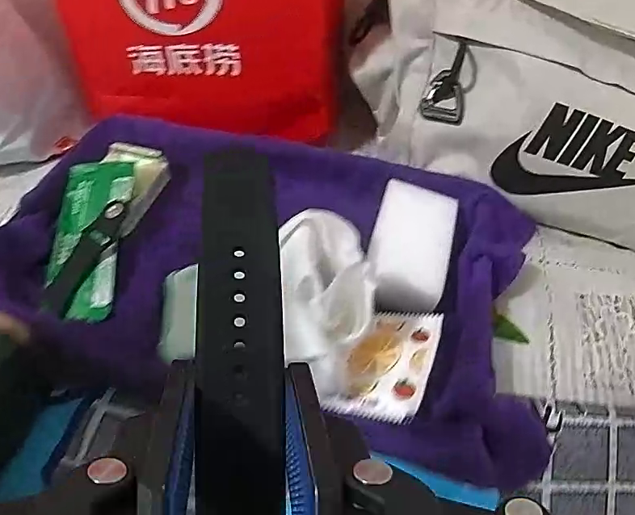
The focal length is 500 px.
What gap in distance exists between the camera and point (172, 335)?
0.275 meters

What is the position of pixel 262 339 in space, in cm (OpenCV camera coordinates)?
(-1.3, 1.9, 11.4)

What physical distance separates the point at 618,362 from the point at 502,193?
0.484 feet

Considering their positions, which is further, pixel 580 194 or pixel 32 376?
pixel 580 194

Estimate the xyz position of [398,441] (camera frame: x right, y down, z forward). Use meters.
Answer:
(0.040, 0.085, 0.220)

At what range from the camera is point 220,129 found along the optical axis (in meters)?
0.403

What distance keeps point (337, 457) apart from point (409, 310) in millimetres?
211

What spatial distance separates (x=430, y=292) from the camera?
0.285 meters

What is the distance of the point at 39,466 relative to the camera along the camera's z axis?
23.1 centimetres

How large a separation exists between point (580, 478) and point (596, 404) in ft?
0.157

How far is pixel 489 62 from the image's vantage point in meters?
0.315

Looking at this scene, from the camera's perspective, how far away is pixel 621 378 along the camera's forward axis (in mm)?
281

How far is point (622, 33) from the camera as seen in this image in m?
0.284

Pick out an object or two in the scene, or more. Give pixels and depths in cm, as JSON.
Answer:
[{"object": "purple fleece towel", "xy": [440, 412], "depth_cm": 24.3}, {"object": "fruit-print sachet", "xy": [388, 356], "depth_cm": 26.6}, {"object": "white foam block", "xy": [416, 239], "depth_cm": 30.3}, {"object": "black perforated rubber watch strap", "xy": [236, 283], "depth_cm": 11.9}]

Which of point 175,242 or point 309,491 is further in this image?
point 175,242

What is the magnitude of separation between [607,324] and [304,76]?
288 millimetres

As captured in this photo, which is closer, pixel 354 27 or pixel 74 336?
pixel 74 336

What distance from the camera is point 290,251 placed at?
26.4 centimetres
